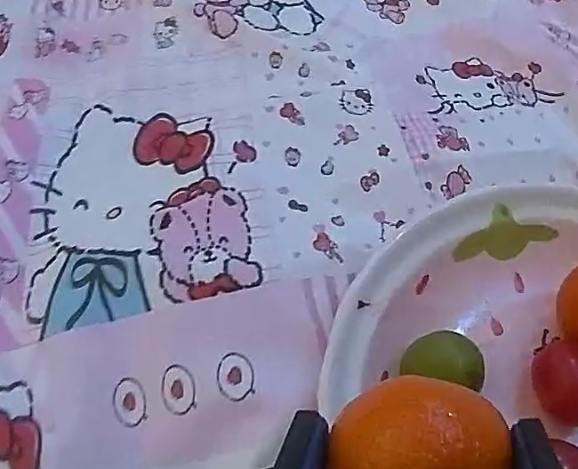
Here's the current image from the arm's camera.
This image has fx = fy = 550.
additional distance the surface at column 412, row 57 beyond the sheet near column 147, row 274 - 78 mm
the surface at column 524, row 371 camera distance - 204 mm
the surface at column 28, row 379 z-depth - 200 mm
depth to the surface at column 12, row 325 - 212 mm
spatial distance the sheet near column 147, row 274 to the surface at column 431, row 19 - 228 mm
